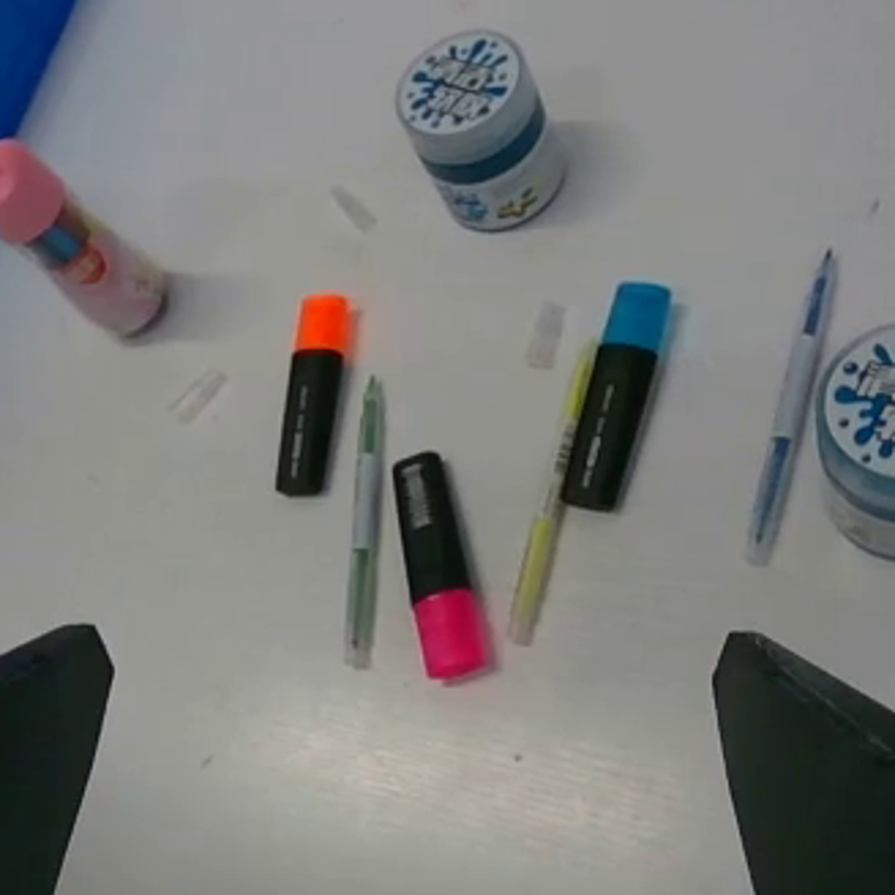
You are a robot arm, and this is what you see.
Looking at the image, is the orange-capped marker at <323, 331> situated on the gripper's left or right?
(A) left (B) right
(A) left
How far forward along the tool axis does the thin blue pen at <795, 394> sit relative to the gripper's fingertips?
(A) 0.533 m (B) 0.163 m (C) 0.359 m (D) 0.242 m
(D) 0.242 m
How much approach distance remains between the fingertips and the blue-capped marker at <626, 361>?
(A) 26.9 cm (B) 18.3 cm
(A) 26.9 cm
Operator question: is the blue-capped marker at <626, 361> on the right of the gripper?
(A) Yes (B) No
(A) Yes
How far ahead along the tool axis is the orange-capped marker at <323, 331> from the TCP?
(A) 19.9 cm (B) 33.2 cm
(B) 33.2 cm
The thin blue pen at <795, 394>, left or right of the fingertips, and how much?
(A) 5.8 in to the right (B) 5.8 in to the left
(A) 5.8 in to the right
